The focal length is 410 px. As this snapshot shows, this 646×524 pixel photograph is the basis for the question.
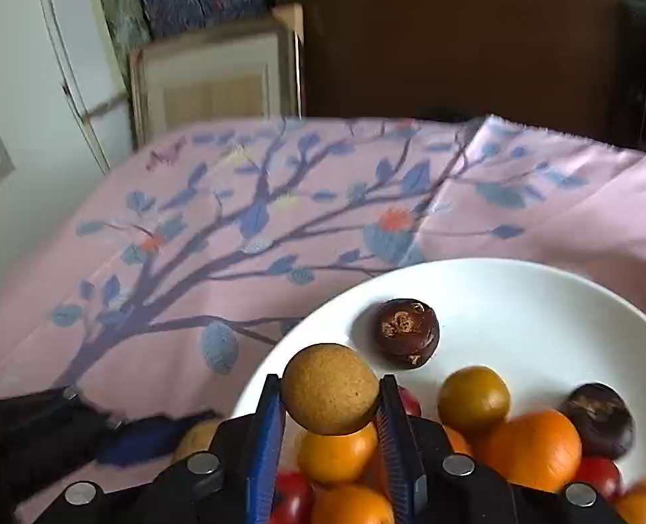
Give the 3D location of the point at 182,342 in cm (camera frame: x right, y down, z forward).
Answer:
(-10.0, 5.6, 27.6)

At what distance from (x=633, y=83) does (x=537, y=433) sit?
3.132ft

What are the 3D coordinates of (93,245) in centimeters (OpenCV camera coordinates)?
(-24.9, -2.0, 39.7)

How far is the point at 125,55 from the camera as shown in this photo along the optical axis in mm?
1221

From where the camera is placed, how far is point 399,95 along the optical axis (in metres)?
0.983

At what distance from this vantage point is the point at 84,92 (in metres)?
1.135

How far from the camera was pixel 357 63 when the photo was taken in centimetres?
97.8

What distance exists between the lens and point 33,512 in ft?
0.600

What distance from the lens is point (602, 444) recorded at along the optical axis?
14.5 centimetres

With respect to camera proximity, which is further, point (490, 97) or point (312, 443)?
point (490, 97)

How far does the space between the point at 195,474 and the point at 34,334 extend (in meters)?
0.341

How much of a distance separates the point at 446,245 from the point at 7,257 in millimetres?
1290

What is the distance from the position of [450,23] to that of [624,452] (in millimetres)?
955

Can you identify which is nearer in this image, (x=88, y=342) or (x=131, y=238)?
(x=88, y=342)

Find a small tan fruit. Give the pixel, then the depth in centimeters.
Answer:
[329, 388], 11.1 centimeters

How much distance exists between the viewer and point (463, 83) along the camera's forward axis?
0.892 metres

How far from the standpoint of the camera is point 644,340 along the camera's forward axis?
17.9cm
